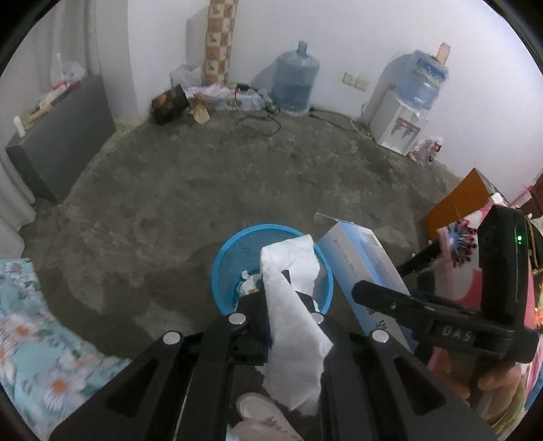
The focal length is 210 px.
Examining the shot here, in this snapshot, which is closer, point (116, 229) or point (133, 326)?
point (133, 326)

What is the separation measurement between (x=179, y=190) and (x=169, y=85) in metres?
0.815

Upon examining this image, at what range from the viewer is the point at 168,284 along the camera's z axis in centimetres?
46.9

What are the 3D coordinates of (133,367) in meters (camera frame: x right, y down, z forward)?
(-0.042, 0.044, 0.042)

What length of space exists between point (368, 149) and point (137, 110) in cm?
126.0

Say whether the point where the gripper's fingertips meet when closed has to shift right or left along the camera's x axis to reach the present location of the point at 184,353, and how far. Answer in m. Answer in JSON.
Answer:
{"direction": "left", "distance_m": 0.030}

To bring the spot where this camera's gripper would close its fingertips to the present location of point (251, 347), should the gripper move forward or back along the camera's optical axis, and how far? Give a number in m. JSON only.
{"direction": "back", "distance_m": 0.066}

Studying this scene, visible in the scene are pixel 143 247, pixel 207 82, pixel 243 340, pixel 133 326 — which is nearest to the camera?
pixel 243 340

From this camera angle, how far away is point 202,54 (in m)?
0.879

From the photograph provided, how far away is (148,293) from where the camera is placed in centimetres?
44.2

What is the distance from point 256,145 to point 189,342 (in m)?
0.832

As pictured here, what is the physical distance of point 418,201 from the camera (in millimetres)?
889

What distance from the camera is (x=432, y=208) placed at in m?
0.904

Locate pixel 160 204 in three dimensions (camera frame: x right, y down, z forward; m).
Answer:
(-0.347, -0.065, 0.584)

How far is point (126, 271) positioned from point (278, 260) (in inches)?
21.05

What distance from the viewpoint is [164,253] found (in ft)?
1.667

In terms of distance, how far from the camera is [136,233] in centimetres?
51.9

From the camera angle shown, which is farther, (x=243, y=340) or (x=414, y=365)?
(x=243, y=340)

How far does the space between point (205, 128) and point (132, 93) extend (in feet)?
1.465

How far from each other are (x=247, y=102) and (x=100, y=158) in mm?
761

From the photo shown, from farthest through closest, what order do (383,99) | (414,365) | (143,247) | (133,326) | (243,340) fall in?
(383,99)
(143,247)
(133,326)
(243,340)
(414,365)

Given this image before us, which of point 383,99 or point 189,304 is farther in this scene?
point 383,99

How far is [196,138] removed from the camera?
30.52 inches

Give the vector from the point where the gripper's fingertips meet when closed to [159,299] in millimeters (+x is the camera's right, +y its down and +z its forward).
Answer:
(-279, 152, 311)

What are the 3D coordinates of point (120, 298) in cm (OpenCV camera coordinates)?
(-39.5, 19.2, 41.3)

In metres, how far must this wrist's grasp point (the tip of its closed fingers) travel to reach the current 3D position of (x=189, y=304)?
0.413

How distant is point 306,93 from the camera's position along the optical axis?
0.981 metres
